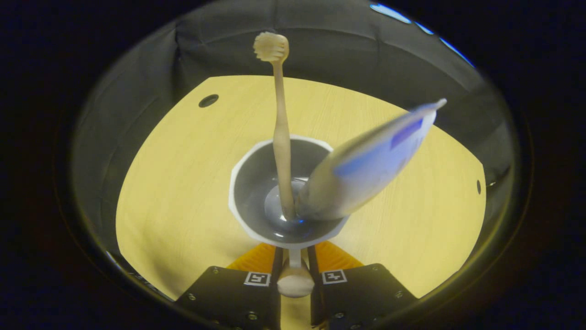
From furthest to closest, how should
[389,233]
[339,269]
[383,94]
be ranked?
[383,94], [389,233], [339,269]

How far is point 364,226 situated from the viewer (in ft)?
0.59

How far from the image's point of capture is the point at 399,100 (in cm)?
31.0

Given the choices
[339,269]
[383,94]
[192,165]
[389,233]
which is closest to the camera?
[339,269]

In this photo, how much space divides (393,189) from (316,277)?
20.8cm

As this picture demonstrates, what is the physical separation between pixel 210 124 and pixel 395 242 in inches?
16.86

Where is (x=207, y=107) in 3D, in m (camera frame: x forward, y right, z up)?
(0.294, -0.220, 0.178)

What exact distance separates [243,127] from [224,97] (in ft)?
0.50

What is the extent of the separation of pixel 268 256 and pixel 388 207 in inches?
7.68

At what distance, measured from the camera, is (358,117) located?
0.27 metres

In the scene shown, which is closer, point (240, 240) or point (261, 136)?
point (240, 240)

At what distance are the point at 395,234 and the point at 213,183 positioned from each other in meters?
0.31

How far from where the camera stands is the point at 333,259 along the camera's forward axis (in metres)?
0.08

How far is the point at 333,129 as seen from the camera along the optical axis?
0.25 m

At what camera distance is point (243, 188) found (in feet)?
0.33

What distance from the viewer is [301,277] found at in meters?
0.07

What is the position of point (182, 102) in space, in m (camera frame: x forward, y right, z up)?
(0.321, -0.361, 0.243)

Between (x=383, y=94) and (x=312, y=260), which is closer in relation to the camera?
(x=312, y=260)

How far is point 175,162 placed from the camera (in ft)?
0.74

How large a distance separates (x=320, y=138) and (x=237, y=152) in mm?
142

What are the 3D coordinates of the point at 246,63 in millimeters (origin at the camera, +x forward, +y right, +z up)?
(354, -164, 403)

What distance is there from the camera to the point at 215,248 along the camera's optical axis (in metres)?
0.17
